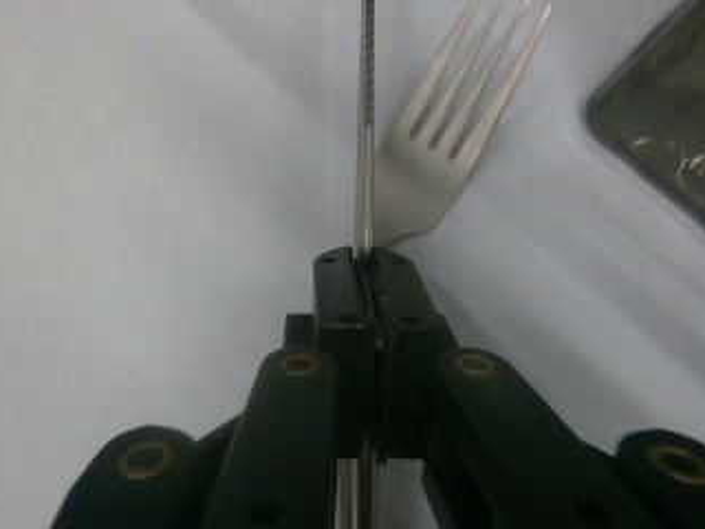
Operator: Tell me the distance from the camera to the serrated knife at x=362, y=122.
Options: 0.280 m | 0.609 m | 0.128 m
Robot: 0.128 m
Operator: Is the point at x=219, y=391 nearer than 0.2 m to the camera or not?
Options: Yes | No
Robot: Yes
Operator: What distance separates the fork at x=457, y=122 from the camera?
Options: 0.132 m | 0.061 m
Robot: 0.132 m
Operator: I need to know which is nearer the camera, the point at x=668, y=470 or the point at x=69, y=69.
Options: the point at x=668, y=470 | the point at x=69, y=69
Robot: the point at x=668, y=470
